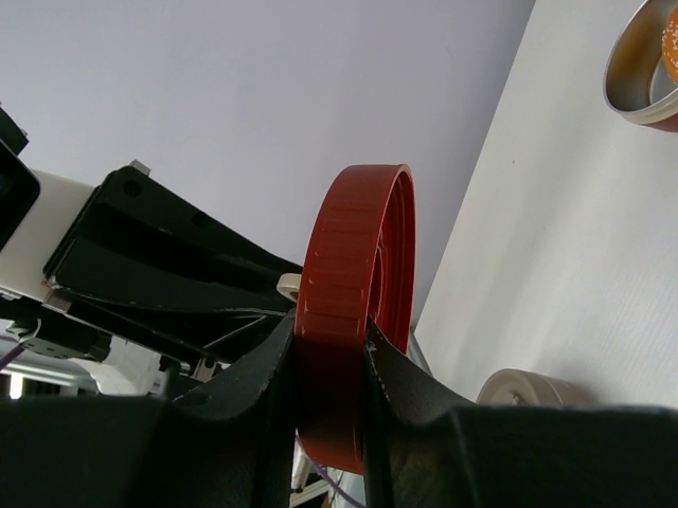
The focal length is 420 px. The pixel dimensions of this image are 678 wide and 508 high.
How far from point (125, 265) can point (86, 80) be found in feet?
2.354

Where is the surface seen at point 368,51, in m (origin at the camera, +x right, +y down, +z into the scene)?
(0.052, -0.365, 0.729)

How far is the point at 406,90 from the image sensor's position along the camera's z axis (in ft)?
2.468

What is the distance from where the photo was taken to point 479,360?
22.39 inches

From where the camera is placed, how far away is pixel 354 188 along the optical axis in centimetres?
12.8

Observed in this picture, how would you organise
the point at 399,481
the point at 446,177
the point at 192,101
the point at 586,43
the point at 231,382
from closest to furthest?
the point at 399,481 → the point at 231,382 → the point at 586,43 → the point at 192,101 → the point at 446,177

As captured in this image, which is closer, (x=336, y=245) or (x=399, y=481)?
(x=399, y=481)

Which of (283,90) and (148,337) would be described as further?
(283,90)

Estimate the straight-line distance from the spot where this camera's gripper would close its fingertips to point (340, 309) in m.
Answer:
0.039

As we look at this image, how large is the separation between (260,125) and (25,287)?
0.637 metres

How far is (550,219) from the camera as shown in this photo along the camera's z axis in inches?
19.28

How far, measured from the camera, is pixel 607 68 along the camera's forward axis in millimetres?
369

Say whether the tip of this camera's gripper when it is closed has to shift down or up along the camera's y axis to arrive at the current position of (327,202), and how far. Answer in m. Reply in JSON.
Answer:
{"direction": "up", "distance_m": 0.037}

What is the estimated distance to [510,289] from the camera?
0.537 metres

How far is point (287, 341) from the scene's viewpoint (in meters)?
0.110

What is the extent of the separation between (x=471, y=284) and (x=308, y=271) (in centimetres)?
57.6

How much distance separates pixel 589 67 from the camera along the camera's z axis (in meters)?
0.483

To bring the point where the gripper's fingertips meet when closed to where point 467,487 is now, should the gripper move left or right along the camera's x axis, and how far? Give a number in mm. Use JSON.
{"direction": "right", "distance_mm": 16}

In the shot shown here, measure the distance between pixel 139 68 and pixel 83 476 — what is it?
837mm

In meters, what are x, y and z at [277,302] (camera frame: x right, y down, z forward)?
(-0.027, 0.019, 0.179)

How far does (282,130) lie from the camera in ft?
2.511

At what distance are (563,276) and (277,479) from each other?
0.435 meters

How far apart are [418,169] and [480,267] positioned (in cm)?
25.5

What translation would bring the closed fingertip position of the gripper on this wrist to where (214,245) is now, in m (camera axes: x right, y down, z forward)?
(-0.053, -0.026, 0.039)

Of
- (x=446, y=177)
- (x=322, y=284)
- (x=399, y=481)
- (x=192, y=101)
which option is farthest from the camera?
(x=446, y=177)

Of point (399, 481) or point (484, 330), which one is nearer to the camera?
point (399, 481)

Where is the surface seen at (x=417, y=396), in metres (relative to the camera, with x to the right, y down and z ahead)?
(0.014, 0.025, 0.075)
